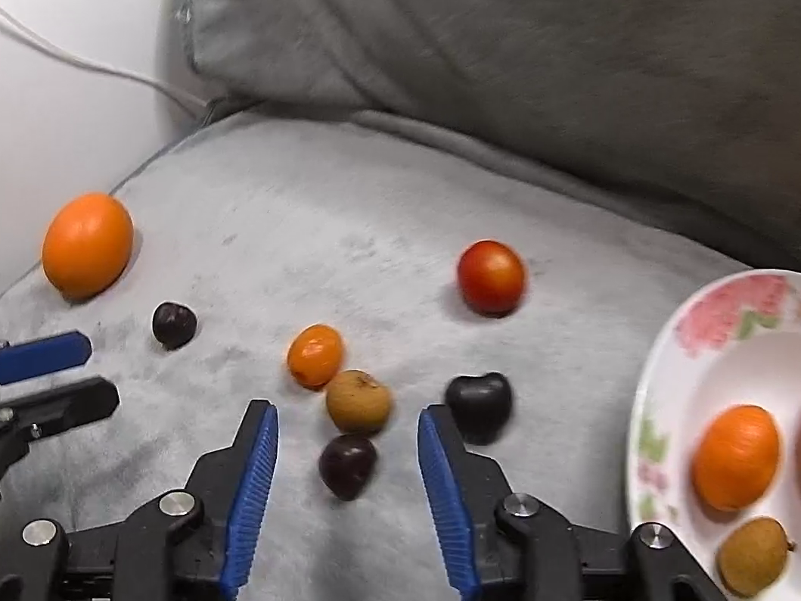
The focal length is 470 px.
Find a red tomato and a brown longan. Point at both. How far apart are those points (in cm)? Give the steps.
Red tomato: pixel (492, 277), depth ≈ 19.5 cm
Brown longan: pixel (357, 400), depth ≈ 17.7 cm
Gap across the image ≈ 7.6 cm
Depth gap = 19.5 − 17.7 = 1.8 cm
Straight-line distance = √(gap across the image² + depth gap²) = √(7.6² + 1.8²) = 7.8 cm
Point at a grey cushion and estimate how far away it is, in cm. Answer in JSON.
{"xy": [340, 244], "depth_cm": 26.4}
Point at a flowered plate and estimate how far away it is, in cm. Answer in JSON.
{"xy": [718, 312], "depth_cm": 14.4}
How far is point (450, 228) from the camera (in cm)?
25.0
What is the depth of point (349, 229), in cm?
26.9
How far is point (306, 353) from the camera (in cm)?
20.0
